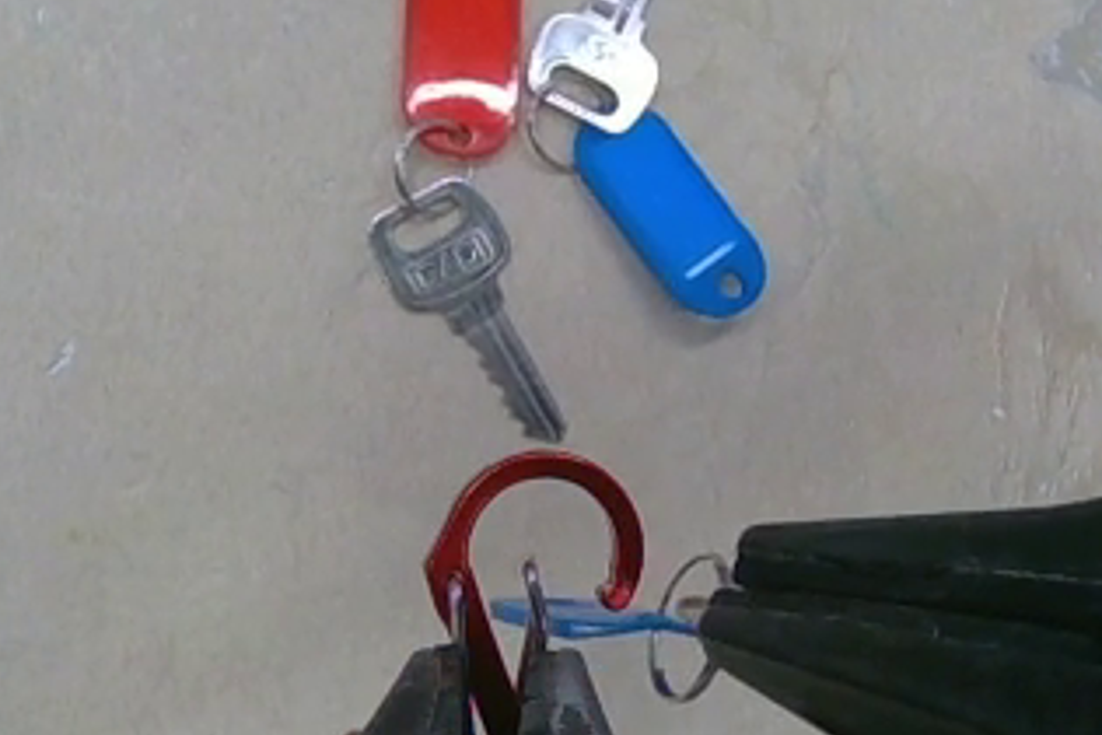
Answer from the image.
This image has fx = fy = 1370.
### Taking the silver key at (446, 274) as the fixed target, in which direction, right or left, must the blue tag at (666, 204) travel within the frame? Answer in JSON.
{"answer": "left"}

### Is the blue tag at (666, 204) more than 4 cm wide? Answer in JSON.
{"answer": false}

